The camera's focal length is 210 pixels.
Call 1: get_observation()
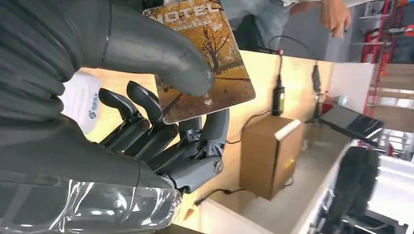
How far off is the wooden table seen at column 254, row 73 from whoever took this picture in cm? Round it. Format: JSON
{"answer_cm": 62}
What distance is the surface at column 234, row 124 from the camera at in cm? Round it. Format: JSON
{"answer_cm": 60}
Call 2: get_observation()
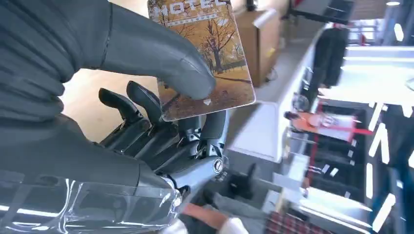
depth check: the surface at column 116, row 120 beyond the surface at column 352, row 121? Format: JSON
{"answer": false}
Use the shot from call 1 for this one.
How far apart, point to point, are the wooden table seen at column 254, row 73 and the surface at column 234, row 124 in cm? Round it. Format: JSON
{"answer_cm": 16}
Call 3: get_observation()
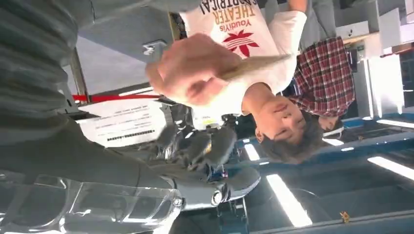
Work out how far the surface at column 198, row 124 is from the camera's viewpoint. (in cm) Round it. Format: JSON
{"answer_cm": 202}
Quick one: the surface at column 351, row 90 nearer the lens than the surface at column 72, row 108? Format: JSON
{"answer": false}
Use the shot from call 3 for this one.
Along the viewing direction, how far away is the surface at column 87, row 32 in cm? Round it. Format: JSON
{"answer_cm": 251}
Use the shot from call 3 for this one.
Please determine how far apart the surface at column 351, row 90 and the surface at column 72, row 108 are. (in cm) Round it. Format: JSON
{"answer_cm": 200}
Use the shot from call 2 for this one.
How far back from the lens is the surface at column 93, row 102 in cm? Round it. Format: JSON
{"answer_cm": 39}
